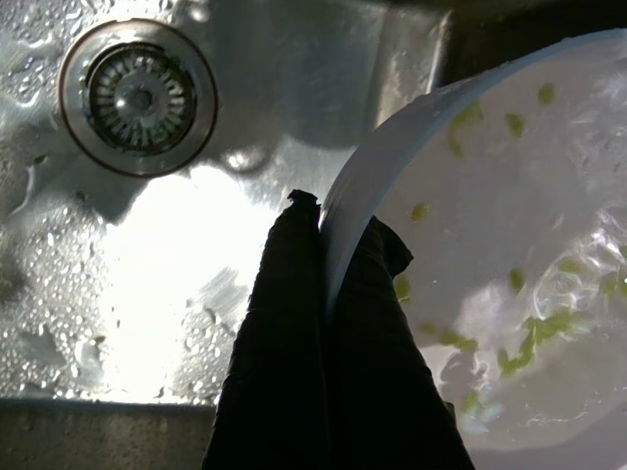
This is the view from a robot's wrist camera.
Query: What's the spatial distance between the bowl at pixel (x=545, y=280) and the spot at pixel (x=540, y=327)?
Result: About 0.7in apart.
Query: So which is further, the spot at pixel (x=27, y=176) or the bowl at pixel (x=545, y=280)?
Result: The spot at pixel (x=27, y=176) is further away.
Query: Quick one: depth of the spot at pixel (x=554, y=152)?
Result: Roughly 6.4in from the viewpoint.
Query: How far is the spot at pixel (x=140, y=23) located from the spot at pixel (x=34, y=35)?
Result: My estimate is 3.0in.
